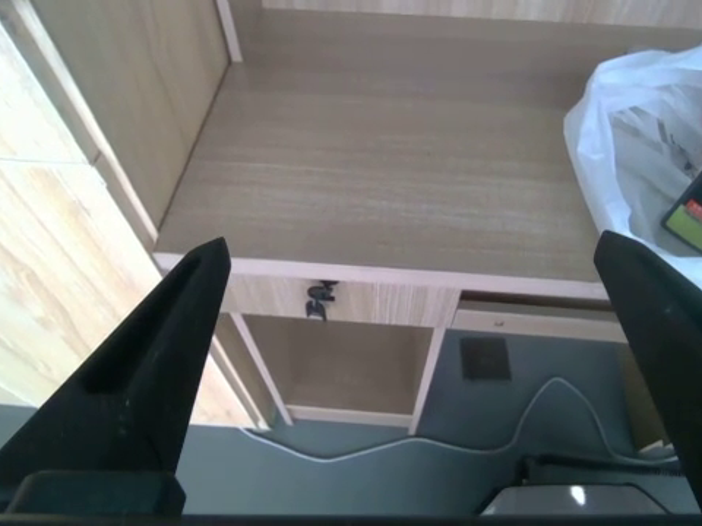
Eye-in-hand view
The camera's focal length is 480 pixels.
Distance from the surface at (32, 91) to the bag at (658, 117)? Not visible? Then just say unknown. approx. 637mm
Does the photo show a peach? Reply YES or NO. NO
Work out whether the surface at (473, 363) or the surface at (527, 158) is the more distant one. the surface at (473, 363)
